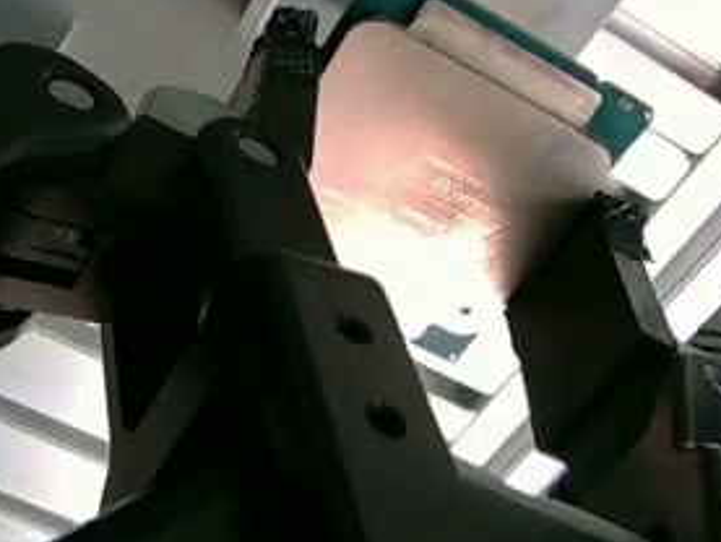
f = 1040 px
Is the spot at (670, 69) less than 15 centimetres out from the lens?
no

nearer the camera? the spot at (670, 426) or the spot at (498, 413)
spot at (670, 426)

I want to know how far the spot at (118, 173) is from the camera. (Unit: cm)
10.5

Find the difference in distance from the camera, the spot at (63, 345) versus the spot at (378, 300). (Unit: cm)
21.8

